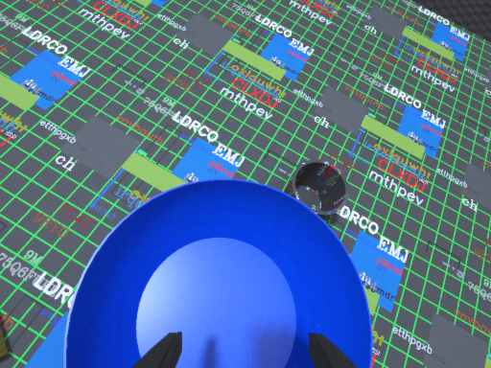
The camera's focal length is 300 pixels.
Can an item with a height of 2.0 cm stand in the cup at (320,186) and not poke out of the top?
yes
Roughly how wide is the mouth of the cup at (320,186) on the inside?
~4.3 cm
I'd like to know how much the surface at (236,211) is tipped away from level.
~68 deg
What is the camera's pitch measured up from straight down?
~25 deg
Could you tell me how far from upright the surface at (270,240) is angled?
~26 deg
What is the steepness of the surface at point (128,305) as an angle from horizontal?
~62 deg
